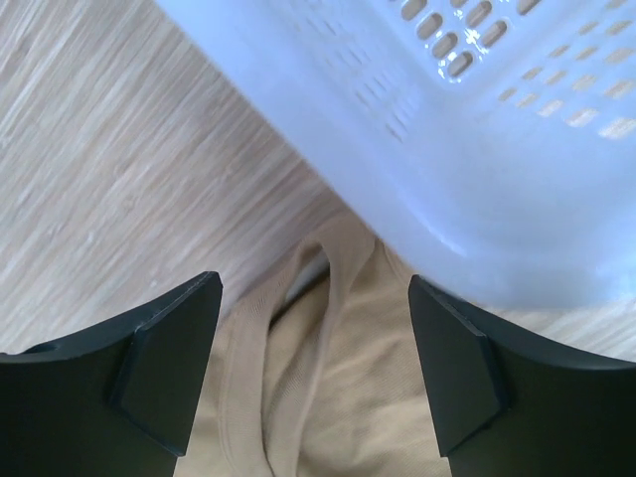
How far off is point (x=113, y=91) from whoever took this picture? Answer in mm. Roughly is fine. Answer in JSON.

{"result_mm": 182}

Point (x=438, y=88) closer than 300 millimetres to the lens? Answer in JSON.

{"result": true}

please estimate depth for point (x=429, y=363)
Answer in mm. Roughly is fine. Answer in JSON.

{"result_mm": 125}

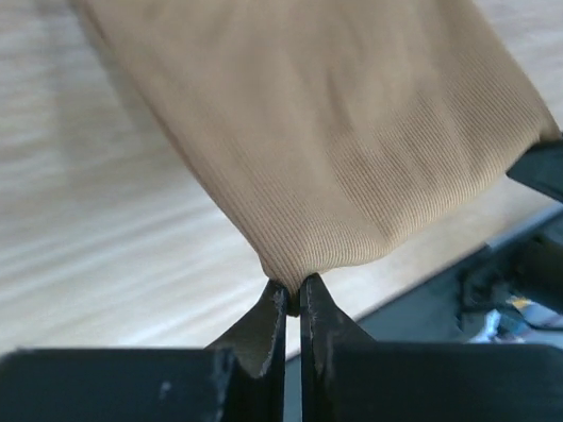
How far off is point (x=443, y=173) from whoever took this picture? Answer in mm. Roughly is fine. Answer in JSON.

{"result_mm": 169}

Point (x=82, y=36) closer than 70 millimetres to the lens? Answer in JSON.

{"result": false}

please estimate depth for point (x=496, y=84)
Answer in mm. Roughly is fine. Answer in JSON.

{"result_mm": 179}

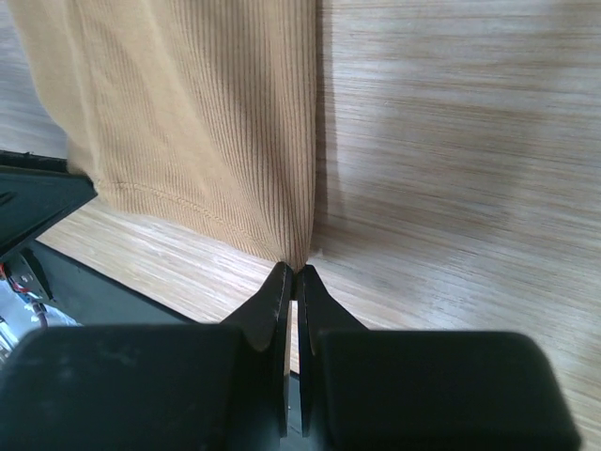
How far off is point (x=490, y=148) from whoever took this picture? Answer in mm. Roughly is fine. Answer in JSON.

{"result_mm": 97}

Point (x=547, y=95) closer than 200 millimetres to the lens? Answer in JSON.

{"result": true}

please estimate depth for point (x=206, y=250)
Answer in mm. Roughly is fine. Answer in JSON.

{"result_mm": 198}

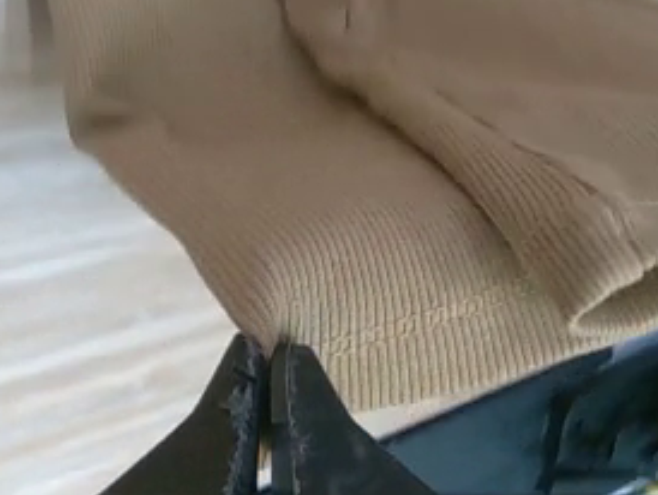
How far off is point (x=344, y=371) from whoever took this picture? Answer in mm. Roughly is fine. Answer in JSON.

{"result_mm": 153}

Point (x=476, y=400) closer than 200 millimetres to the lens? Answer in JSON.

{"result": false}

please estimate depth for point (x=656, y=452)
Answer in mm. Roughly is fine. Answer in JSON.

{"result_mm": 457}

